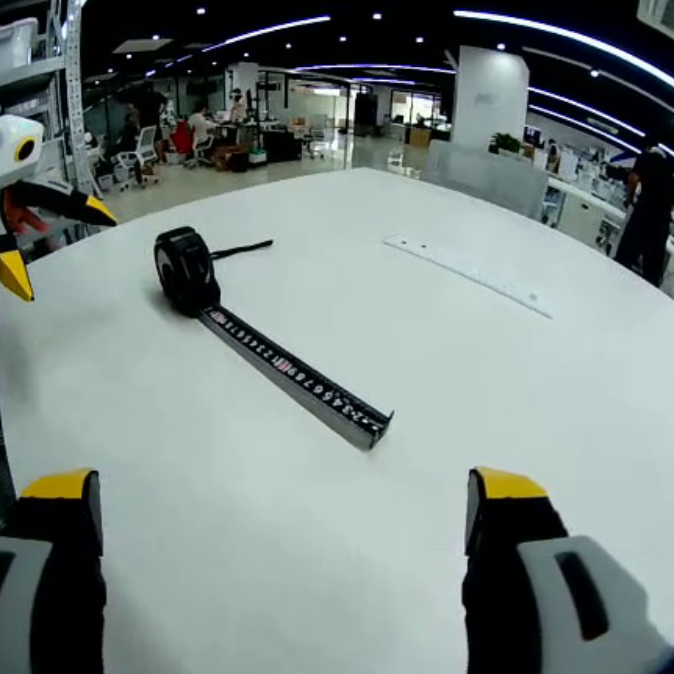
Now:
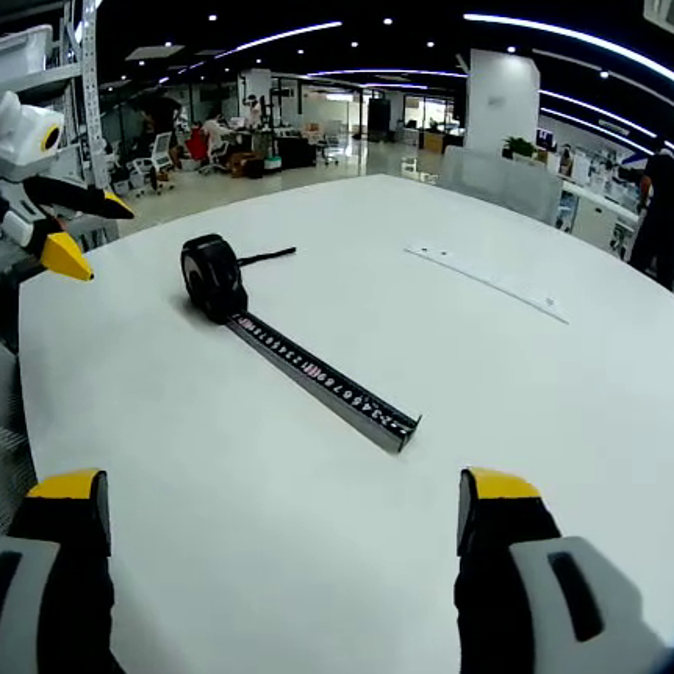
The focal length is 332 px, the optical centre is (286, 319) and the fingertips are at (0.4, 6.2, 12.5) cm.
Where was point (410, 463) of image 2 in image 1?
[383, 460]
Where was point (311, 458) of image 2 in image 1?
[281, 455]
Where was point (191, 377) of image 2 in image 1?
[162, 372]
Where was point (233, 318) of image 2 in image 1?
[205, 311]
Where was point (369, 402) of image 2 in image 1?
[340, 397]
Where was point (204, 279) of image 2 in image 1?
[175, 272]
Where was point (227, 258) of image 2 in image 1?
[199, 251]
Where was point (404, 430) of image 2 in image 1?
[376, 426]
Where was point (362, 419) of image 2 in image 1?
[332, 415]
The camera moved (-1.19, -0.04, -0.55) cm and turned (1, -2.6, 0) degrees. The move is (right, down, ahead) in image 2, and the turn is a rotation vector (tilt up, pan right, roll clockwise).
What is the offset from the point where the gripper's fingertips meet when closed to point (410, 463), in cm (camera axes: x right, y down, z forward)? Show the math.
In image 1: (383, 460)
Lens distortion: too large to triangulate
Estimated depth ≈ 21.5 cm
Right of the camera ≈ 9.1 cm
Down from the camera ≈ 10.5 cm
Offset = (right, down, depth) − fingertips = (9.1, 10.5, 21.5) − (0.4, 6.2, 12.5) = (8.7, 4.3, 9.0) cm
Between the fingers? no
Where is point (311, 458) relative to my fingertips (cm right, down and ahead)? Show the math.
In image 1: (281, 455)
Lens distortion: too large to triangulate
Estimated depth ≈ 22.4 cm
Right of the camera ≈ 1.8 cm
Down from the camera ≈ 10.0 cm
Offset = (right, down, depth) − fingertips = (1.8, 10.0, 22.4) − (0.4, 6.2, 12.5) = (1.4, 3.8, 9.9) cm
Between the fingers? no
